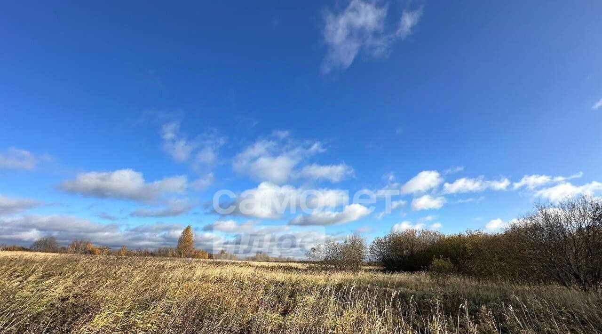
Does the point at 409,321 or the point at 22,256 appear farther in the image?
the point at 22,256

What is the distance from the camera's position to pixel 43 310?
5227mm

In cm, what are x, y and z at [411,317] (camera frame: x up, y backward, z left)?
(-416, -725, -305)

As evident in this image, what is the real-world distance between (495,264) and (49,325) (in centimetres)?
2120

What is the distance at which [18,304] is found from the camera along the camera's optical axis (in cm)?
523

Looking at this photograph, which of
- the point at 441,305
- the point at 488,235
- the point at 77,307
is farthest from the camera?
the point at 488,235

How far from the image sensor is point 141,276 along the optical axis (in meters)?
9.17

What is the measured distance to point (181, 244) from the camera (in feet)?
230

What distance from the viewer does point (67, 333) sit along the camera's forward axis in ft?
13.5

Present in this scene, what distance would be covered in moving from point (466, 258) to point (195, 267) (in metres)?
26.9

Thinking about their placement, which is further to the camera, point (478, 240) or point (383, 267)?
point (383, 267)

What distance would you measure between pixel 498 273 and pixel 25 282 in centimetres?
2171

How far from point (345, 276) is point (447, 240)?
2187 cm

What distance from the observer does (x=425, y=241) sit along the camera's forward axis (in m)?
36.7

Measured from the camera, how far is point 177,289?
28.5ft

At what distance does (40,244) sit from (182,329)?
98.6 metres

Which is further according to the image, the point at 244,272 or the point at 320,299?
the point at 244,272

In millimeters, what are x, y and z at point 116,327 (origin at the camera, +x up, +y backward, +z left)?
(-3087, -5043, 3539)

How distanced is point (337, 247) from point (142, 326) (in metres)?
25.0

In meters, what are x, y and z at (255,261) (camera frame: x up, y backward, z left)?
(-18.93, -52.41, 9.07)

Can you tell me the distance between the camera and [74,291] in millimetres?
6055

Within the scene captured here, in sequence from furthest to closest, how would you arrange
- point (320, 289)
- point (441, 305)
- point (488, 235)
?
point (488, 235), point (320, 289), point (441, 305)

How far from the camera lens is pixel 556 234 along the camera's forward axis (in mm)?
14539
